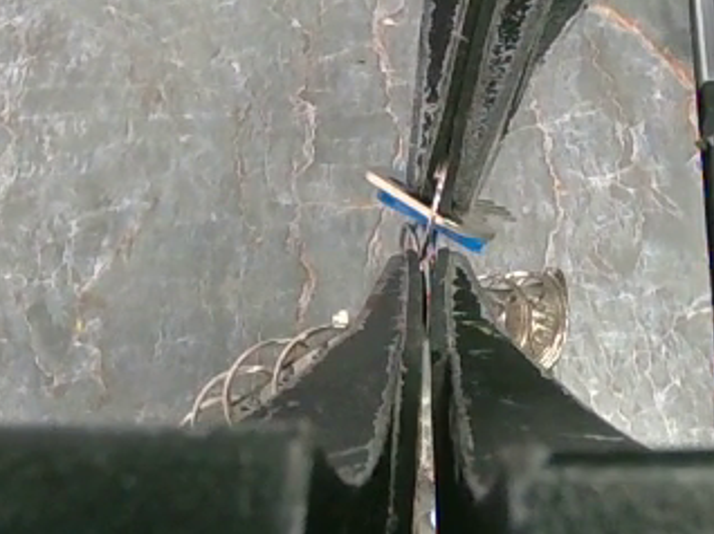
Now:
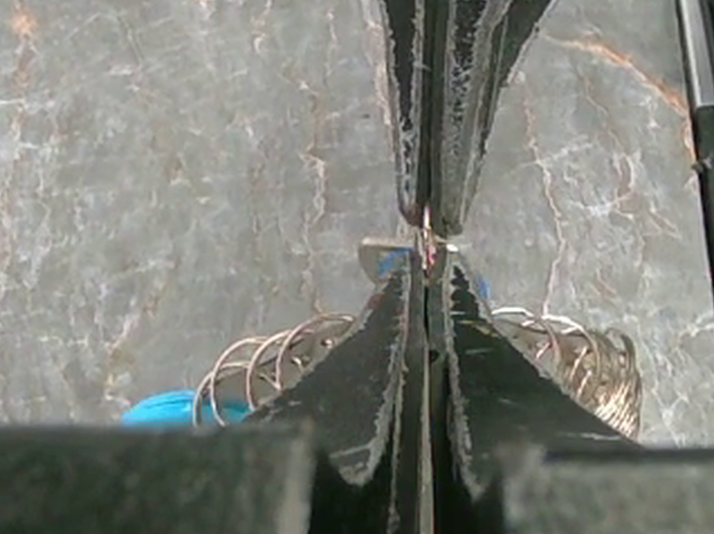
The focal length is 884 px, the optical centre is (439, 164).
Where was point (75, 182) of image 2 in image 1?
[44, 108]
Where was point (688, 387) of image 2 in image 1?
[681, 371]
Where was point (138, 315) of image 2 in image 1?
[110, 257]
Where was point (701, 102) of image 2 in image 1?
[708, 76]
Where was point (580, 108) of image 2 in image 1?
[584, 73]
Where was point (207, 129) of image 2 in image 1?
[190, 61]
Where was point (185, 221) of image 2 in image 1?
[164, 159]
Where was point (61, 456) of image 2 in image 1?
on the gripper
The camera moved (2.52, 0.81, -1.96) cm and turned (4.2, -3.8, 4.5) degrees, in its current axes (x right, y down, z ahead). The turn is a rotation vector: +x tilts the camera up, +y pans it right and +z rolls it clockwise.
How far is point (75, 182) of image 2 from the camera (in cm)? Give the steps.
Same point in image 1: (44, 108)
Lens distortion: small
With the camera's turn undone = (44, 108) rotated by (-4.2, 3.8, -4.5) degrees = (112, 201)
Parallax in x = 112 - 75 = 37 px
Pixels from centre = 112 - 439 = -327 px
Depth = (focal length * move right - pixels from centre * move ahead) / parallax = (884 * 2.52 - (-327) * (-1.96)) / 37 = (2227.68 - 640.92) / 37 = 1586.76 / 37 = 42.9 cm
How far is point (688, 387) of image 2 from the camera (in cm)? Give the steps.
Same point in image 1: (681, 371)
Lens distortion: small
With the camera's turn undone = (681, 371) rotated by (-4.2, 3.8, -4.5) degrees = (770, 423)
Parallax in x = 770 - 688 = 82 px
Pixels from centre = 770 - 439 = 331 px
Depth = (focal length * move right - pixels from centre * move ahead) / parallax = (884 * 2.52 - 331 * (-1.96)) / 82 = (2227.68 - (-648.76)) / 82 = 2876.44 / 82 = 35.1 cm
